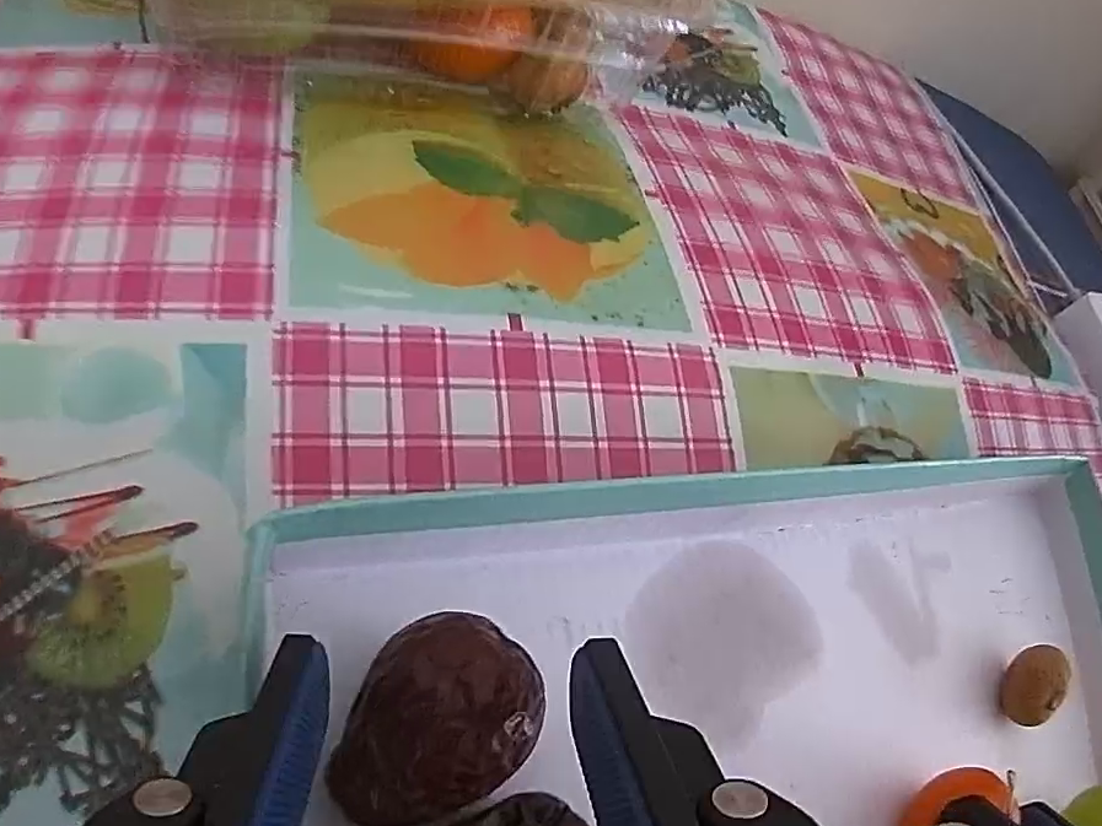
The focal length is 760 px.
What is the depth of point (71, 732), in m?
0.131
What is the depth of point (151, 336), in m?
0.166
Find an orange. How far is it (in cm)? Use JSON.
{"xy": [487, 38], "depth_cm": 19.3}
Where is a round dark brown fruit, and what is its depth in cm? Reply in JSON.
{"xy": [445, 714], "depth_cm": 12.2}
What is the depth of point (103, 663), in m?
0.138
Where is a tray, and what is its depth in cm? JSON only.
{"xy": [896, 587], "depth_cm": 19.0}
